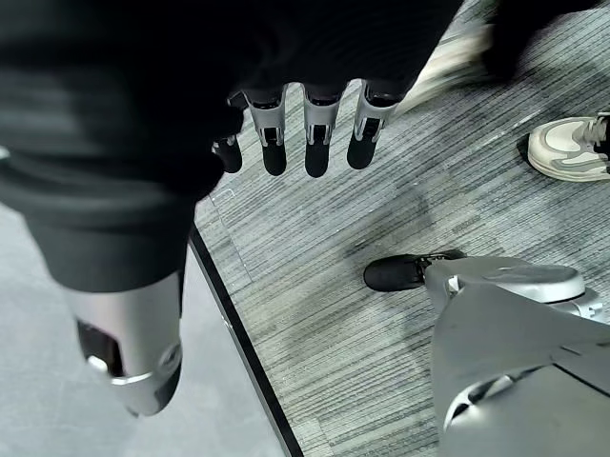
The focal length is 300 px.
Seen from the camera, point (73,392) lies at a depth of 34 centimetres.
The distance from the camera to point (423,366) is 62 centimetres.
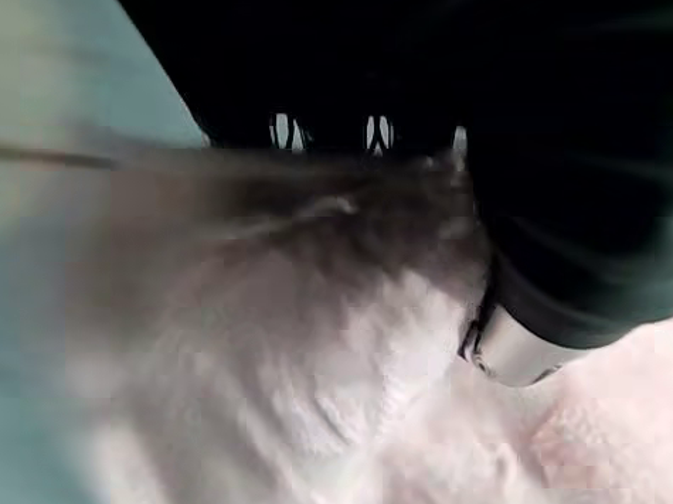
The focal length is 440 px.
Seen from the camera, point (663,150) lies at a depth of 5 centimetres.
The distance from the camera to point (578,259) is 7 centimetres.
